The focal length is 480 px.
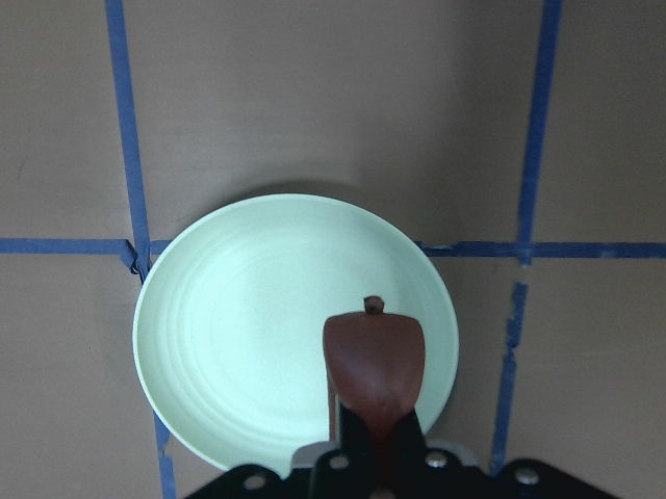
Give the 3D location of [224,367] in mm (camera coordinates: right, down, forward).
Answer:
(-77, 80, 334)

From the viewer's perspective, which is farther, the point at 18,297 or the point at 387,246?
the point at 18,297

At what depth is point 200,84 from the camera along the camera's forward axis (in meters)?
0.305

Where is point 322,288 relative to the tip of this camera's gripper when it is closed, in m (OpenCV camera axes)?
(-0.022, -0.033, 0.160)

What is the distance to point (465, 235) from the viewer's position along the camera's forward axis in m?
0.322

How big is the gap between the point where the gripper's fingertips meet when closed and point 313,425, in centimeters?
19.3

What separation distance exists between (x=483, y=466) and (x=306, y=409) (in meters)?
0.148

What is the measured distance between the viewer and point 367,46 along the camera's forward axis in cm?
29.6

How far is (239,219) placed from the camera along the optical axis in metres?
0.300

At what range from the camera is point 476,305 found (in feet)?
1.094

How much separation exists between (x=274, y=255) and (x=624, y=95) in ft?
0.796

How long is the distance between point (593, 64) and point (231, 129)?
9.01 inches

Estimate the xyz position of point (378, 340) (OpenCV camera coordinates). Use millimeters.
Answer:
(13, 28, 151)

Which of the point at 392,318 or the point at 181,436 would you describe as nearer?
the point at 392,318

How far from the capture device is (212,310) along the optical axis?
324mm

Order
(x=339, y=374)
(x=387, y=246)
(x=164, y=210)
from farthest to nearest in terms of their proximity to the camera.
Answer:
(x=164, y=210), (x=387, y=246), (x=339, y=374)

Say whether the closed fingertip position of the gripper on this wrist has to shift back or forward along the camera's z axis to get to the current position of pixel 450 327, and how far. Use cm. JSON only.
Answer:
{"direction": "forward", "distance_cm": 12.6}

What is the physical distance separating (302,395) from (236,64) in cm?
22.5

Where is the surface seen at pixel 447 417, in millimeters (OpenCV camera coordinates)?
(83, 124, 359)

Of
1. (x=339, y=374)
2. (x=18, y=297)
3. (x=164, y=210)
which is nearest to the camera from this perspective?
(x=339, y=374)

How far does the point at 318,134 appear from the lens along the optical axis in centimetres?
31.1

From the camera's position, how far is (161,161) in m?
0.317

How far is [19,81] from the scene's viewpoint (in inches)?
12.10

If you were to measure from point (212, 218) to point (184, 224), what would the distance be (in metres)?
0.048

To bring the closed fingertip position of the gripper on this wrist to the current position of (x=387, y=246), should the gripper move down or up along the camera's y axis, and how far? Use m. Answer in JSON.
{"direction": "up", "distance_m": 0.060}

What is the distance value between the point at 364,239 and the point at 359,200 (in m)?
0.032

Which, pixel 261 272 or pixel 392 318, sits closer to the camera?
pixel 392 318
